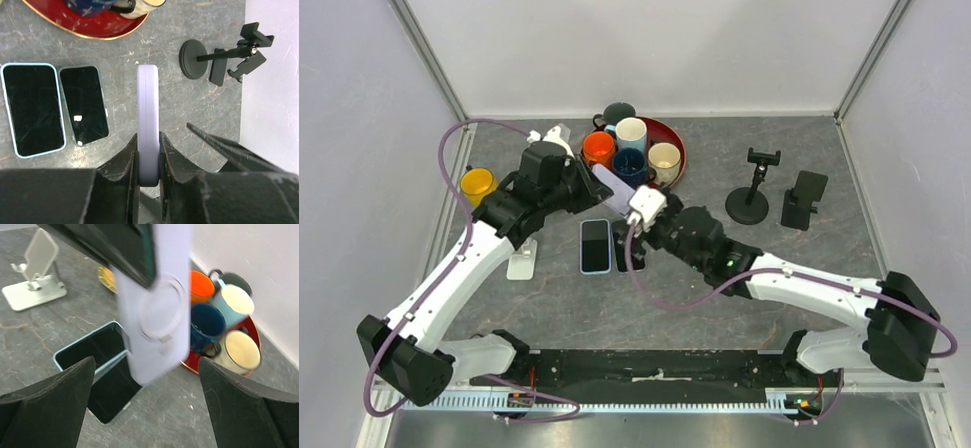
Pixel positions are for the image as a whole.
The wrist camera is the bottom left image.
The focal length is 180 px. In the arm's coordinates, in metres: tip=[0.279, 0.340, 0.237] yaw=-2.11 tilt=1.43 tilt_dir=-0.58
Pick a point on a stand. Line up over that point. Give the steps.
Stand: at (35, 270)
Where the gripper would land: (137, 373)
Error right in the image ≈ -0.173 m
Error up in the image ≈ 0.221 m
Image right, in the arm's axes = (cos(yaw), sin(yaw)) = (cos(-2.11), sin(-2.11)) = (-0.513, -0.858)
Image up, in the arm's axes = (-sin(yaw), cos(yaw)) = (0.858, -0.513)
Move = error right · image right + error up · image up = -0.173 · (-0.513, -0.858) + 0.221 · (0.858, -0.513) = (0.278, 0.035) m
New position = tip + move = (0.279, 0.340) + (0.278, 0.035) = (0.557, 0.375) m
Length of the move = √(0.278² + 0.035²) = 0.280 m
Lined up before the move (within 0.02 m)? 0.280 ≥ 0.02, so no
